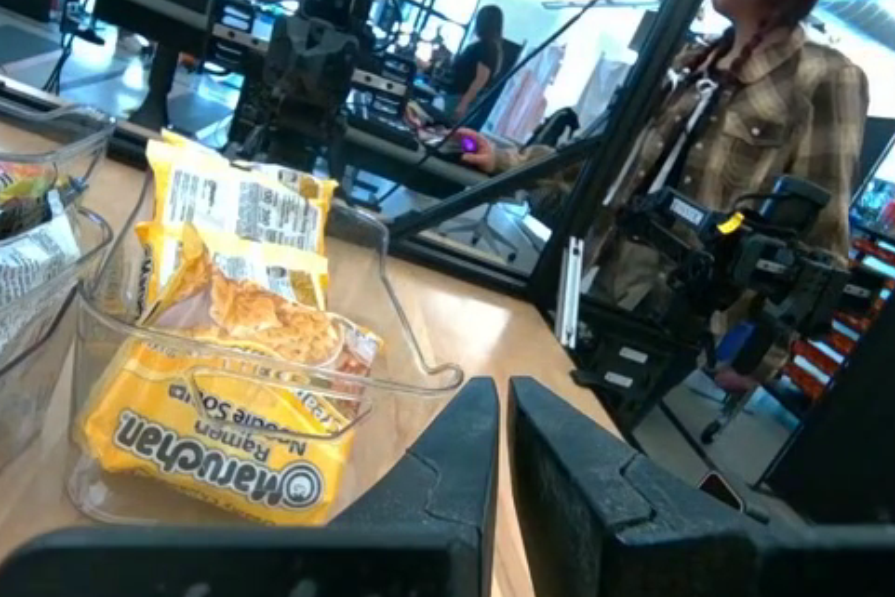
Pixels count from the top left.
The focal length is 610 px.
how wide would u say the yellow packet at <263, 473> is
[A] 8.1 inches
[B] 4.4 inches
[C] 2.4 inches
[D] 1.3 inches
C

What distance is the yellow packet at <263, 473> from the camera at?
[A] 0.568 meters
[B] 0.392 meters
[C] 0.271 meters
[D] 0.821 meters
C

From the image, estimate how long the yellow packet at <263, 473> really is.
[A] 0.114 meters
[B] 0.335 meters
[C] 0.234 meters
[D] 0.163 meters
A

